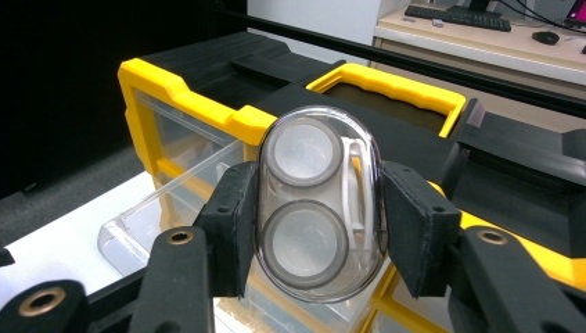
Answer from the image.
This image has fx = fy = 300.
Looking at this photo, what's the depth of the surface at (130, 53)?
(A) 2.84 m
(B) 1.32 m
(C) 6.14 m
(D) 13.25 m
-> B
Tell me the distance from the camera to the surface at (99, 135).
(A) 2.89 m
(B) 0.67 m
(C) 0.33 m
(D) 1.40 m
-> D
Where along the depth axis is the surface at (378, 40), counting from the camera?
(A) 0.37 m
(B) 2.25 m
(C) 1.24 m
(D) 0.68 m
-> C
Say the depth of the surface at (511, 131).
(A) 0.21 m
(B) 0.37 m
(C) 1.16 m
(D) 0.66 m
-> A
Which of the surface at (525, 129) and the surface at (21, 186) is the camera farther from?
(A) the surface at (525, 129)
(B) the surface at (21, 186)
-> B
Tell me the distance from the camera to the surface at (567, 139).
(A) 0.03 m
(B) 0.11 m
(C) 0.21 m
(D) 0.06 m
-> C
What's the distance between the surface at (21, 186) and the surface at (525, 129)?
(A) 1.69 m
(B) 1.07 m
-> A
